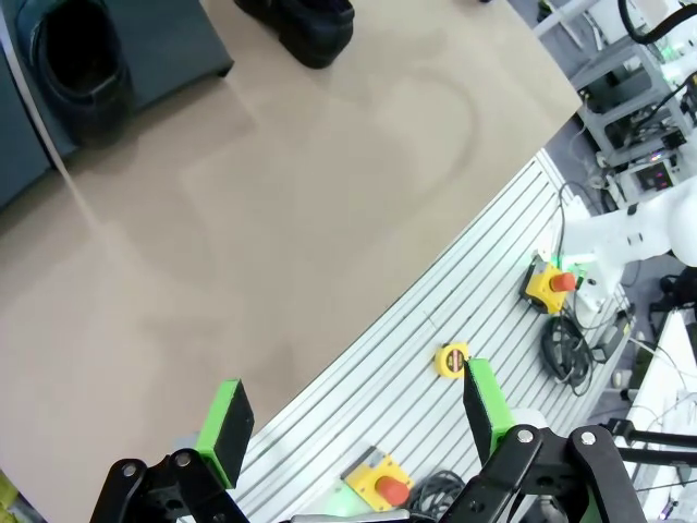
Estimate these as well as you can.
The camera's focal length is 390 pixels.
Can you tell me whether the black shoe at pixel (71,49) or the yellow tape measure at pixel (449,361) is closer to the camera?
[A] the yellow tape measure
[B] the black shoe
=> [B] the black shoe
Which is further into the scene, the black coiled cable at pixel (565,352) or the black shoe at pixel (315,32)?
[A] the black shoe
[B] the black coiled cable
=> [B] the black coiled cable
